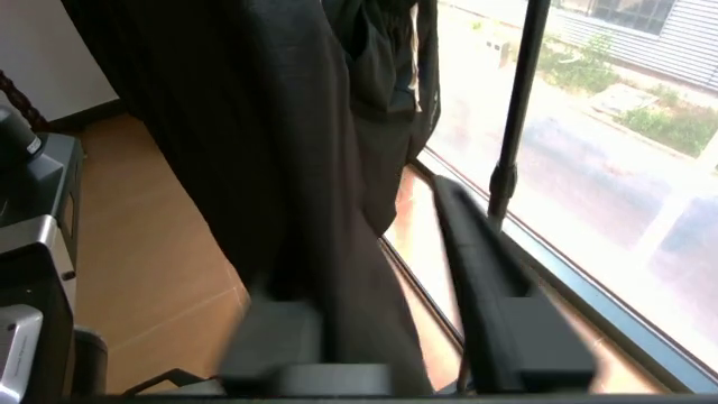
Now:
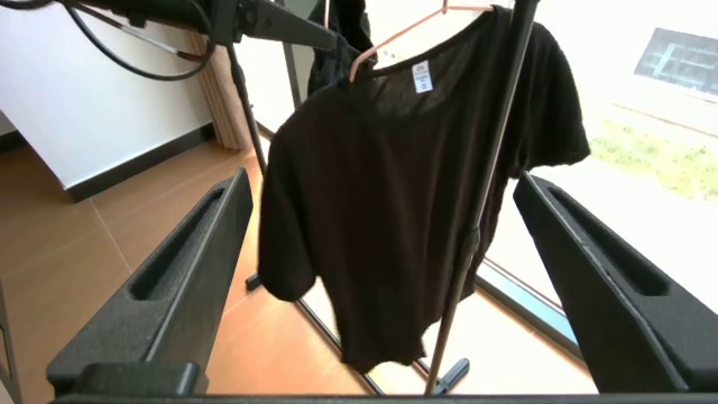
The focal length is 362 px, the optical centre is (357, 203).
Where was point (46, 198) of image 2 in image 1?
[155, 150]
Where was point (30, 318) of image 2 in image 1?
[129, 244]
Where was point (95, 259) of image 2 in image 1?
[183, 204]
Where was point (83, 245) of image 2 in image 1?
[176, 191]
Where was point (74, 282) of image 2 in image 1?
[165, 220]
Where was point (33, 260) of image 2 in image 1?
[138, 199]
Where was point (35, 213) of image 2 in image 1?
[145, 161]
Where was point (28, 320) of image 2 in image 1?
[128, 245]
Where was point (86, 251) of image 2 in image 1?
[178, 197]
